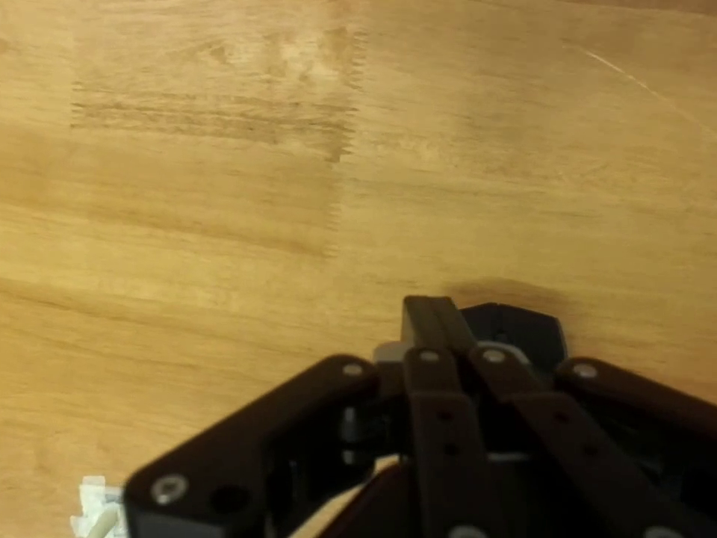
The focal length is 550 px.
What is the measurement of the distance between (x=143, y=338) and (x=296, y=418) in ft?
0.654

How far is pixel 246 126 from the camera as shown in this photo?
25.4cm

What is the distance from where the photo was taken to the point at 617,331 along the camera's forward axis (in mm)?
259

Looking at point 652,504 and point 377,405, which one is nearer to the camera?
point 652,504

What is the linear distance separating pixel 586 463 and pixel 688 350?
0.206m

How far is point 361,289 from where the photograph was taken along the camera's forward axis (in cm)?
26.4

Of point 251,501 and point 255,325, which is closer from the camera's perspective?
point 251,501

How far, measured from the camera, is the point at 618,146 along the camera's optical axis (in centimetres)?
24.6

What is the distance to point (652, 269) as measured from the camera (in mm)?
254

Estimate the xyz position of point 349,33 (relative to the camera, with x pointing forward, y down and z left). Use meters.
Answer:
(0.245, -0.105, 0.004)

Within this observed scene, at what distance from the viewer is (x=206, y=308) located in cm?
27.0

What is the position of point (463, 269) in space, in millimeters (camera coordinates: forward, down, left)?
(259, 0, -49)

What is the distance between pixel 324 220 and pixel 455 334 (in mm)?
129

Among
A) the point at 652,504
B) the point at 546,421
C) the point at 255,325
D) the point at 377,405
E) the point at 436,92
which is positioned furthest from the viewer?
the point at 255,325

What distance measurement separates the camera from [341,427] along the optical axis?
0.117m

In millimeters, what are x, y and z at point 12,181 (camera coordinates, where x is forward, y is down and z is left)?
(265, -44, 174)

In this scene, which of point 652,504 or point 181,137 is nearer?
point 652,504

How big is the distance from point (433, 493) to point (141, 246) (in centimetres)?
22.8

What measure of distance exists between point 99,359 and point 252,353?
0.082 meters

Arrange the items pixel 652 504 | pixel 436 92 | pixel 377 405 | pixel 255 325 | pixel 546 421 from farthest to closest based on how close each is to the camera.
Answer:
1. pixel 255 325
2. pixel 436 92
3. pixel 377 405
4. pixel 546 421
5. pixel 652 504

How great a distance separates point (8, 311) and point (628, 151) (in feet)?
1.019

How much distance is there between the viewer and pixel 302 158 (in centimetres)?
25.5

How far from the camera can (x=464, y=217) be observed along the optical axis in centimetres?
25.5
